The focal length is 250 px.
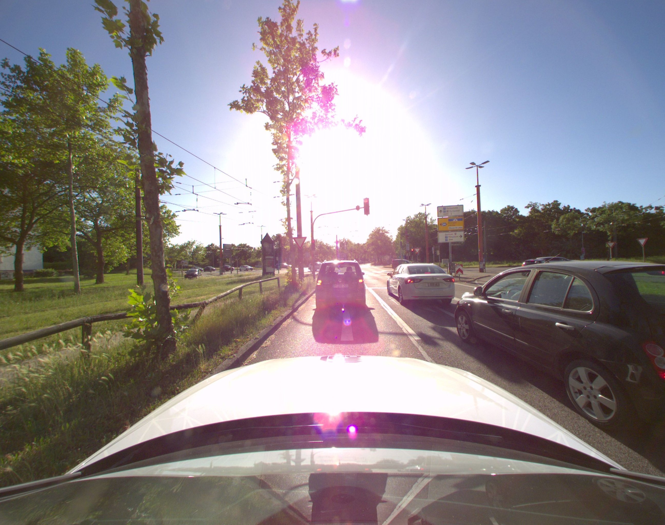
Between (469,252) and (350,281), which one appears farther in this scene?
(469,252)

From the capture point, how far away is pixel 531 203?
63.4 m

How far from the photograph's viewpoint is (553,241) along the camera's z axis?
60.1m

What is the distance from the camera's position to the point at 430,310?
7.63 meters

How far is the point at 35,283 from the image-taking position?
27935mm

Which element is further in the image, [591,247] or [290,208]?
[591,247]

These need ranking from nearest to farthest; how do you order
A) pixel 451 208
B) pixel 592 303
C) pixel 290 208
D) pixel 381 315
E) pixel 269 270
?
1. pixel 592 303
2. pixel 381 315
3. pixel 290 208
4. pixel 451 208
5. pixel 269 270

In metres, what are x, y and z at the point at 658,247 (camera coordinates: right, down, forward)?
(65.62, -2.68, 50.74)

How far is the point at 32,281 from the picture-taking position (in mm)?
29230

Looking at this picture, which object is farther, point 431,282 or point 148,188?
point 431,282

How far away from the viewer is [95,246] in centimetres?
2782

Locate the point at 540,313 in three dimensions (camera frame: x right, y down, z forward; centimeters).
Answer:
(237, 60, 289)

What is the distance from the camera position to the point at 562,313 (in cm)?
268

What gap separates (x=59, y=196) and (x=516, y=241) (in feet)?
248

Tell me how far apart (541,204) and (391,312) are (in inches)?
2957

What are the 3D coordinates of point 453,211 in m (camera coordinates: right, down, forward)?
(10.28, -4.33, 22.02)

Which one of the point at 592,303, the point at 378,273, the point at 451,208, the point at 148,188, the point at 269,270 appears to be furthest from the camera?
the point at 378,273

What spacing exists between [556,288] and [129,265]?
70.9 m

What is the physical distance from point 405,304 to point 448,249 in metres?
65.5

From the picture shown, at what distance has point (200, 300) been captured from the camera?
4665 mm

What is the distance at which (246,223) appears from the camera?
73.6 ft

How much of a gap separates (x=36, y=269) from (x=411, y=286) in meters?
59.0

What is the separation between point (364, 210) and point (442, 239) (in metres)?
9.35
